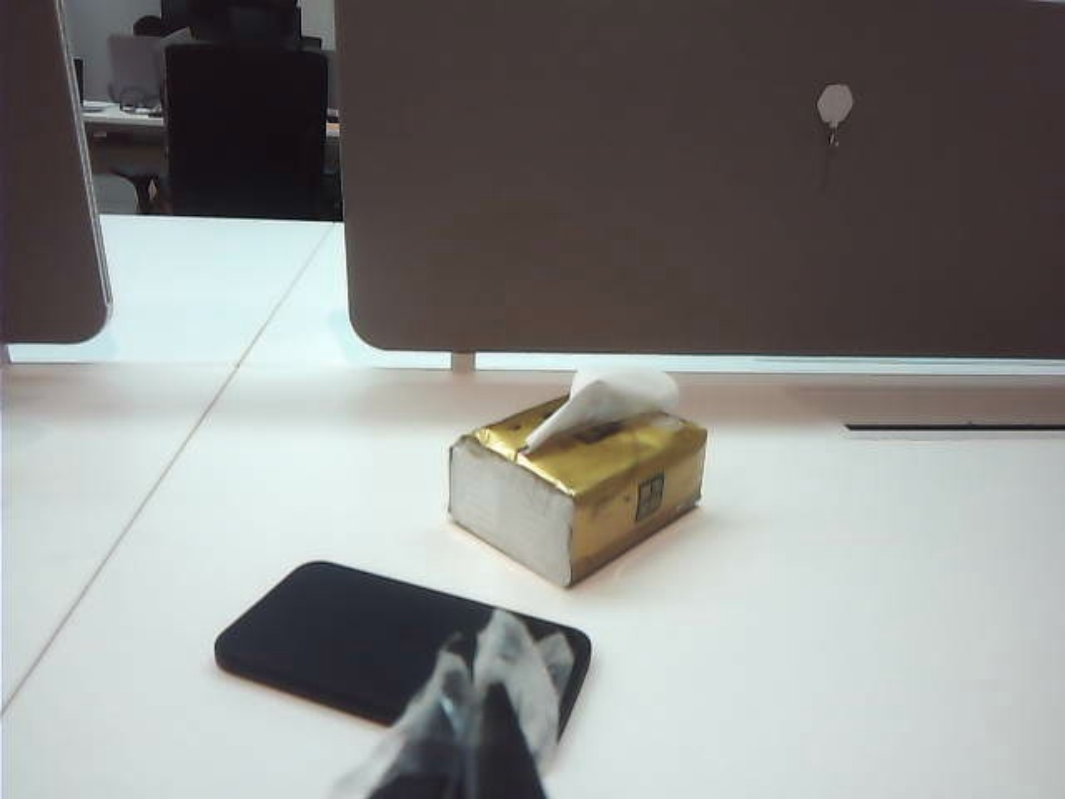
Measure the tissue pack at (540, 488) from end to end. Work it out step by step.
Real size ≈ 15.4 cm
Endpoints: (449, 476), (688, 509)
Size in the image = √((688 - 449)² + (509 - 476)²) = 241 px
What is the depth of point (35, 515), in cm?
44.9
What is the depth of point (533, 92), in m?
0.612
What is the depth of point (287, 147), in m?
2.370
